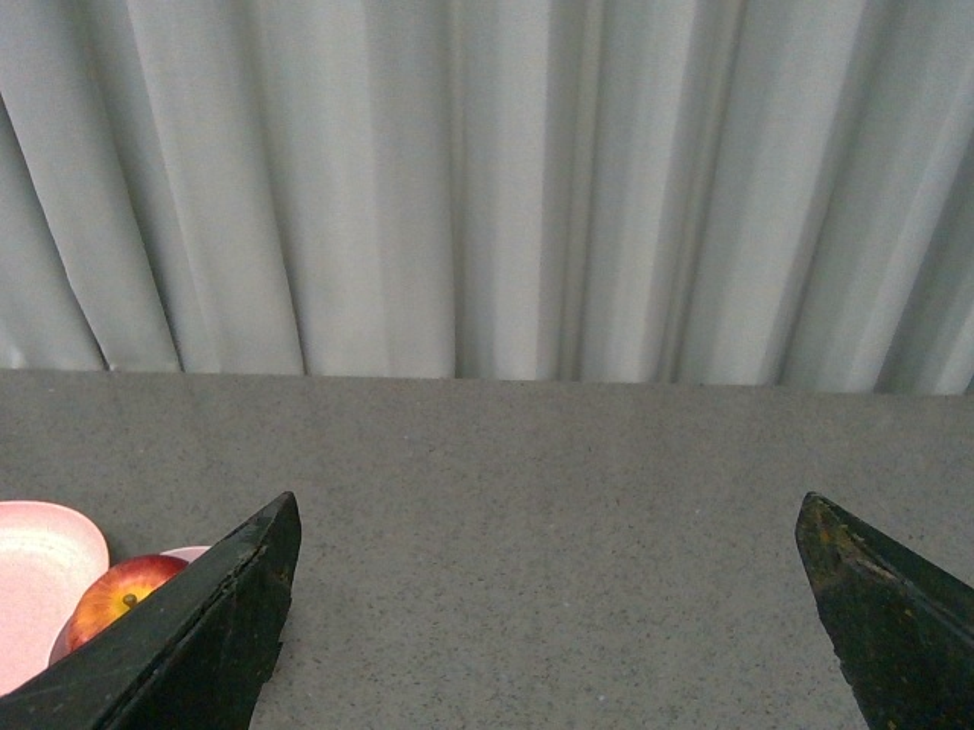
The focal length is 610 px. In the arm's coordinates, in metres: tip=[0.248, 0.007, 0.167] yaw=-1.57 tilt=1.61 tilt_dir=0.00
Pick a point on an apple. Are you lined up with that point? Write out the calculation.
Apple: at (133, 578)
Spot straight below the gripper: below the picture
Offset right in the picture ≈ -0.214 m
Offset up in the picture ≈ 0.168 m
Picture right, in the arm's axes = (cos(yaw), sin(yaw)) = (cos(-1.57), sin(-1.57)) = (0.001, -1.000)
Picture up, in the arm's axes = (-sin(yaw), cos(yaw)) = (1.000, 0.001)
Move = offset right × picture right + offset up × picture up = -0.214 × (0.001, -1.000) + 0.168 × (1.000, 0.001) = (0.168, 0.214) m
New position = tip + move = (0.248, 0.007) + (0.168, 0.214) = (0.416, 0.221) m
Distance to move = √(0.168² + 0.214²) = 0.272 m
Lined up (within 0.02 m)? 0.272 ≥ 0.02, so no
